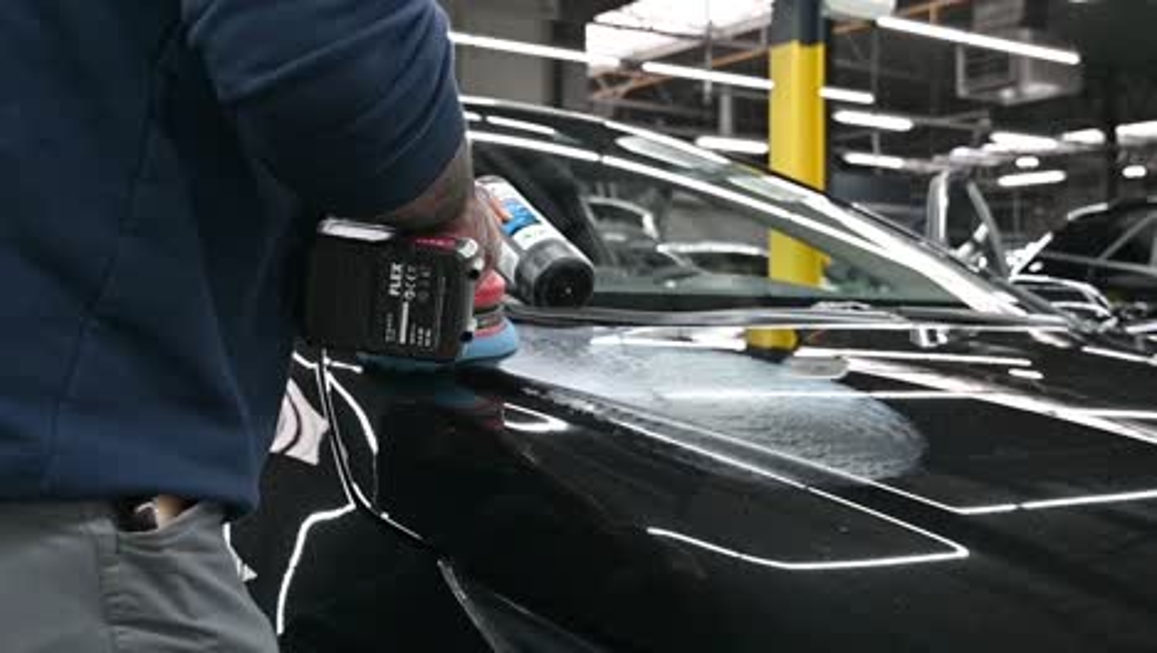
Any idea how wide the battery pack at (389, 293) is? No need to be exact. 9 centimetres
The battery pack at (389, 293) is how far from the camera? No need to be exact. 141 centimetres
